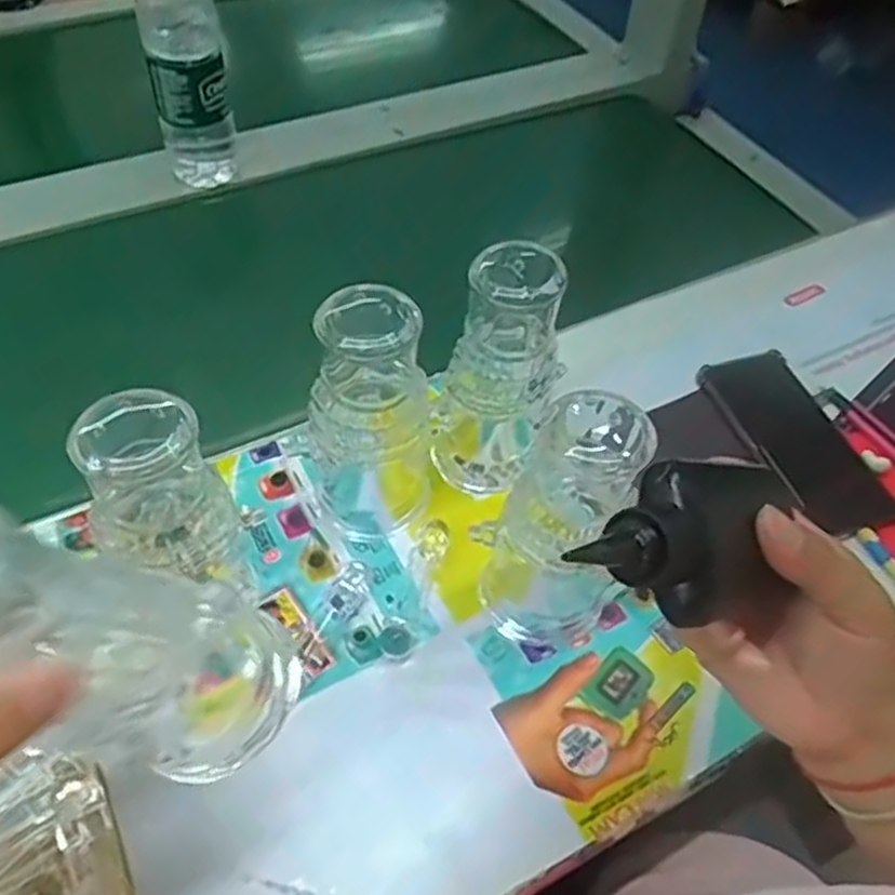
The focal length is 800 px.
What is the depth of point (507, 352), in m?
0.475
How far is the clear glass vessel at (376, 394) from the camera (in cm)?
47.8
